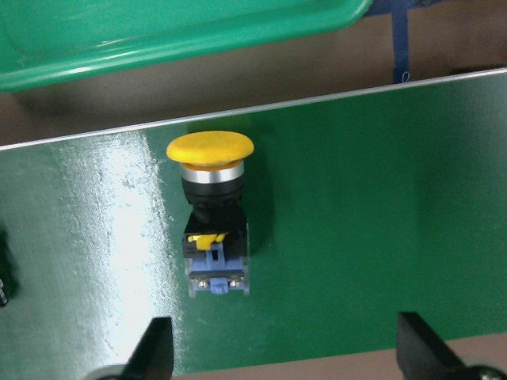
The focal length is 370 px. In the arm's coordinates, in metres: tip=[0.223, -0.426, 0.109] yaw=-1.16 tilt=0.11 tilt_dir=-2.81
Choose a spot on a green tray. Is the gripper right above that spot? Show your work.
Green tray: pixel (55, 41)
Going straight down, the gripper lands at: (277, 275)
Gap right in the image ≈ -0.138 m
Gap up in the image ≈ 0.136 m
Image right, in the arm's axes = (cos(yaw), sin(yaw)) = (cos(-1.16), sin(-1.16)) = (0.399, -0.917)
Image up, in the arm's axes = (-sin(yaw), cos(yaw)) = (0.917, 0.399)
Move = gap right * image right + gap up * image up = -0.138 * (0.399, -0.917) + 0.136 * (0.917, 0.399) = (0.070, 0.181) m
New position = tip + move = (0.223, -0.426) + (0.070, 0.181) = (0.293, -0.245) m
Distance to move = sqrt(0.070^2 + 0.181^2) = 0.194 m
Lined up (within 0.02 m)? 0.194 >= 0.02, so no
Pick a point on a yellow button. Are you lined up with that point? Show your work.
Yellow button: pixel (211, 148)
Going straight down, the gripper lands at: (277, 275)
Gap right in the image ≈ -0.029 m
Gap up in the image ≈ 0.075 m
Image right, in the arm's axes = (cos(yaw), sin(yaw)) = (cos(-1.16), sin(-1.16)) = (0.399, -0.917)
Image up, in the arm's axes = (-sin(yaw), cos(yaw)) = (0.917, 0.399)
Move = gap right * image right + gap up * image up = -0.029 * (0.399, -0.917) + 0.075 * (0.917, 0.399) = (0.057, 0.057) m
New position = tip + move = (0.223, -0.426) + (0.057, 0.057) = (0.280, -0.369) m
Distance to move = sqrt(0.057^2 + 0.057^2) = 0.081 m
Lined up (within 0.02 m)? 0.081 >= 0.02, so no
